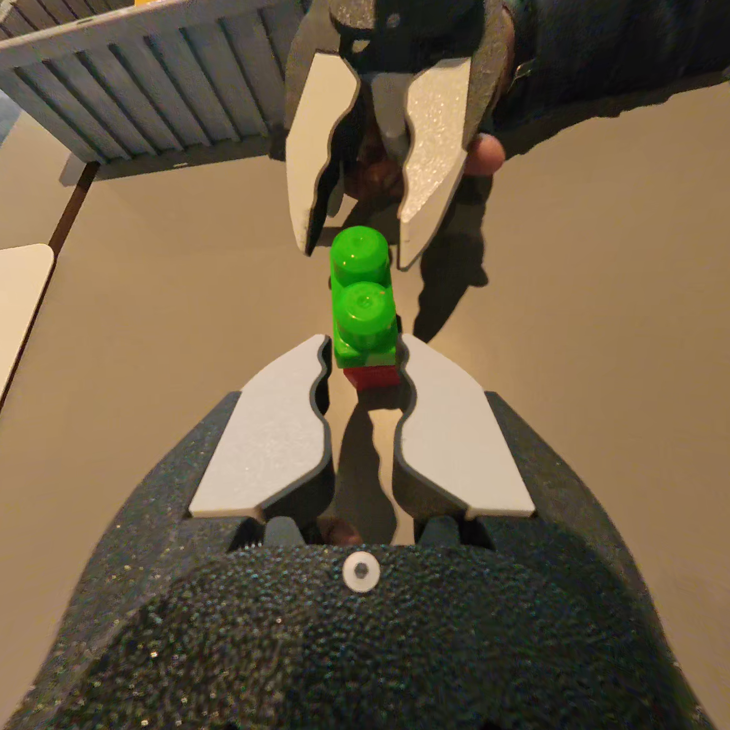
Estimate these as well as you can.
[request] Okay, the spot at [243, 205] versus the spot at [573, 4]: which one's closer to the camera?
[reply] The spot at [573, 4].
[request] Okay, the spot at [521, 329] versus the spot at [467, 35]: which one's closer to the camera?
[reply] The spot at [467, 35].
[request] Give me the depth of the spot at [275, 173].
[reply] 28.8 centimeters.
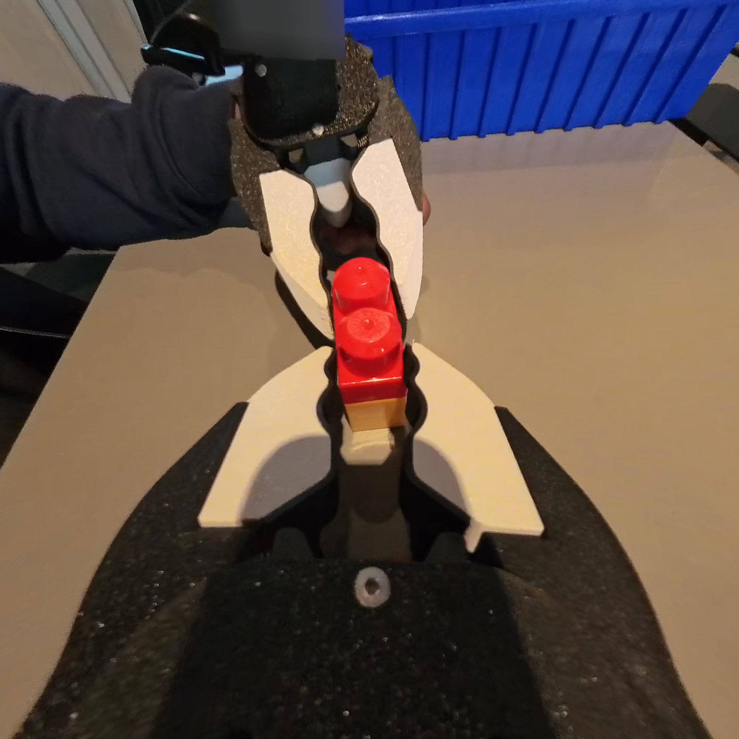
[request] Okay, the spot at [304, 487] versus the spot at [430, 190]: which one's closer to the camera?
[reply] The spot at [304, 487].
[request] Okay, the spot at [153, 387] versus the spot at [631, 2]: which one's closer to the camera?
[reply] The spot at [153, 387].
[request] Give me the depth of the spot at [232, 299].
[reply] 24.7 centimeters.
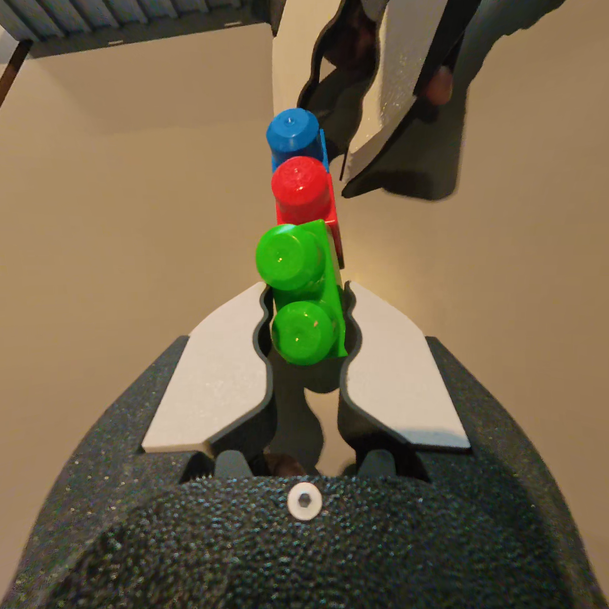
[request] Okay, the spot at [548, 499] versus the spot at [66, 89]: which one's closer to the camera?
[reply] The spot at [548, 499].
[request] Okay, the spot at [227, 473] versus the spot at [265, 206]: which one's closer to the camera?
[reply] The spot at [227, 473].
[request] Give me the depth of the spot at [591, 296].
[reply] 14.7 centimeters.
